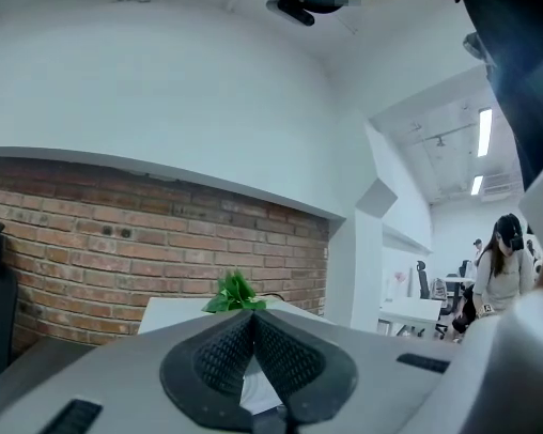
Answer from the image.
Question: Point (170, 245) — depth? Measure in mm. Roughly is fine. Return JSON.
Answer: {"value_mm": 516}

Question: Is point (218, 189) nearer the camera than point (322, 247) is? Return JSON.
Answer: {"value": true}

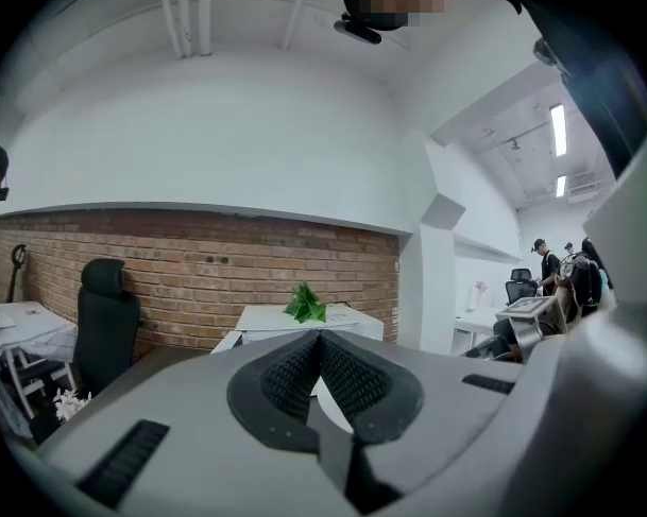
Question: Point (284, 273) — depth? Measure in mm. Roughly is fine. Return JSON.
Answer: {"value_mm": 780}

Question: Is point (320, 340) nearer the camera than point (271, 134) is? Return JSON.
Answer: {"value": true}

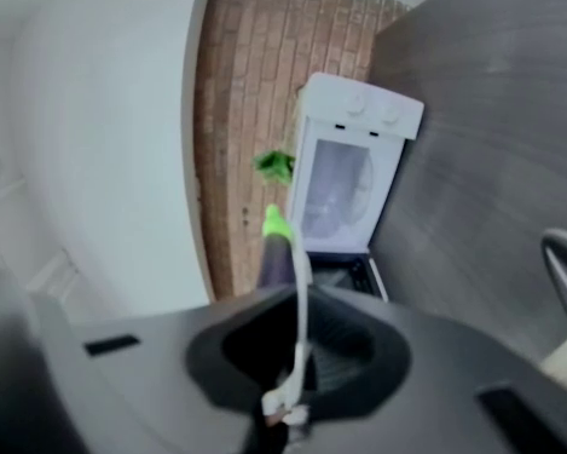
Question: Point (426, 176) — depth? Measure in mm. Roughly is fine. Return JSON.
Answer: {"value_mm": 288}

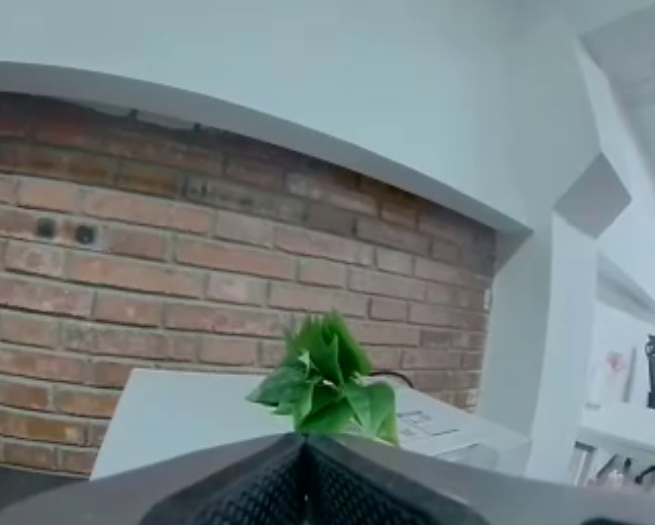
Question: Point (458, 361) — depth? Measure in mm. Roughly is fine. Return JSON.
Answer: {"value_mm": 827}

